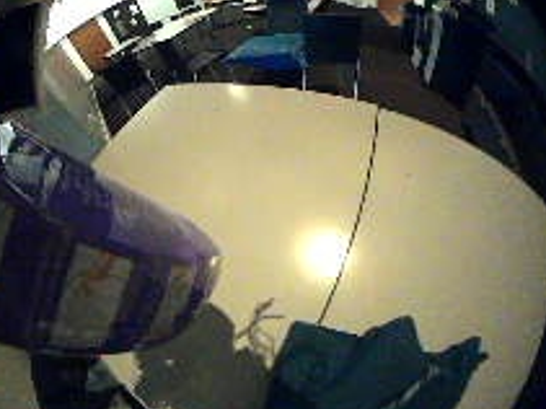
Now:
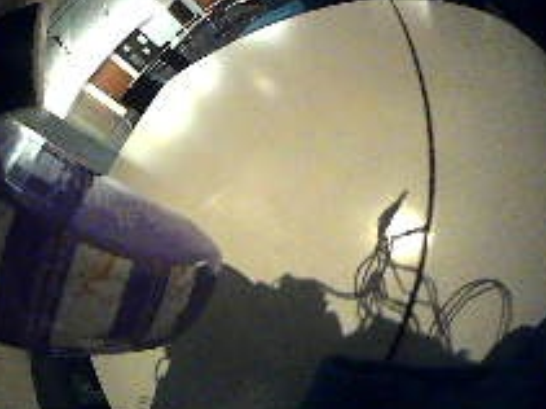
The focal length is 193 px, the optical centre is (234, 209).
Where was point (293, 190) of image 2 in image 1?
[278, 240]
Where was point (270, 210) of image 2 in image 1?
[265, 249]
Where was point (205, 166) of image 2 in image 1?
[218, 204]
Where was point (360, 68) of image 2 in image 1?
[330, 172]
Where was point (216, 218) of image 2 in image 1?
[229, 245]
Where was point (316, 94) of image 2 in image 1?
[300, 182]
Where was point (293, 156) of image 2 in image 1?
[280, 221]
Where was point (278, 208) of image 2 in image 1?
[269, 248]
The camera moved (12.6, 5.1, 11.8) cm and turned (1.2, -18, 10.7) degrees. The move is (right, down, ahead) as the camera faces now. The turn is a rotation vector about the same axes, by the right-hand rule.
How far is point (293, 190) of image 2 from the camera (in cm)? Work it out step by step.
Match in image 1: (278, 240)
Lens distortion: small
Without the rotation = (278, 240) rotated by (-1.2, 18, -10.7) degrees = (356, 233)
Parallax in x = 356 − 293 = 63 px
Pixels from centre = 356 − 234 = 122 px
Depth = (focal length × move right − pixels from centre × move ahead) ÷ parallax = (193 × 12.6 − 122 × 11.8) ÷ 63 = (2431.8 − 1439.6) ÷ 63 = 992.2 ÷ 63 = 15.7 cm
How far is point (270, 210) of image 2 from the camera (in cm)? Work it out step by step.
Match in image 1: (265, 249)
Lens distortion: small
Without the rotation = (265, 249) rotated by (-1.2, 18, -10.7) degrees = (341, 245)
Parallax in x = 341 − 270 = 71 px
Pixels from centre = 341 − 234 = 107 px
Depth = (focal length × move right − pixels from centre × move ahead) ÷ parallax = (193 × 12.6 − 107 × 11.8) ÷ 71 = (2431.8 − 1262.6) ÷ 71 = 1169.2 ÷ 71 = 16.5 cm
